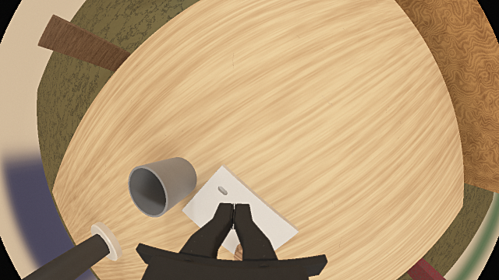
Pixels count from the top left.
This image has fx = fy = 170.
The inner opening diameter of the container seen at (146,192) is 0.045 m.
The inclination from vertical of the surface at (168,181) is 0 degrees.
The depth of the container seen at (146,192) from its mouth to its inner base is 0.060 m.
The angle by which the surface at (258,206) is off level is 1 degree.
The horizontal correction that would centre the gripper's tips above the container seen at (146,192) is 0.083 m.
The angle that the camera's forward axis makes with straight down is 7 degrees.
